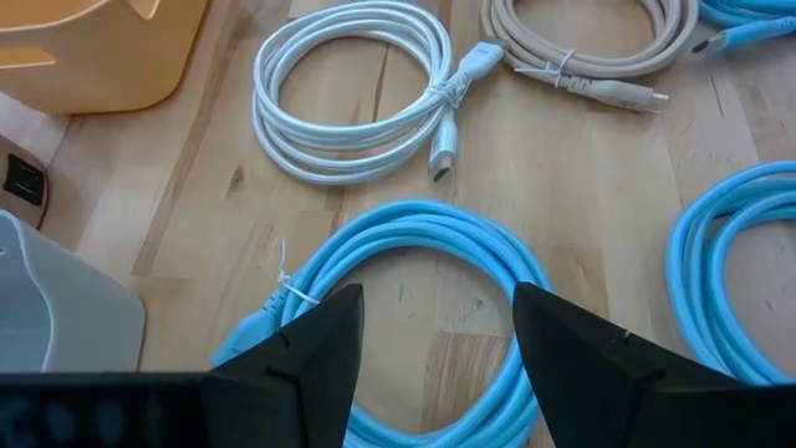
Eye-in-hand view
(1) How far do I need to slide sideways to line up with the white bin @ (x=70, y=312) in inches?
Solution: Left by 5.8 inches.
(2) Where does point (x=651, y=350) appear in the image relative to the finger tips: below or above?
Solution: Below.
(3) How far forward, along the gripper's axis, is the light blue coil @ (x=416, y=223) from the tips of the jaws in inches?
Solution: 3.9 inches.
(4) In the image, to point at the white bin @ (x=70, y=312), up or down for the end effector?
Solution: Down.
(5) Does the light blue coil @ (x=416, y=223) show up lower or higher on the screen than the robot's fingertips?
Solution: Higher.
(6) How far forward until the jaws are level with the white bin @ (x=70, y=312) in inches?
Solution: 1.9 inches.
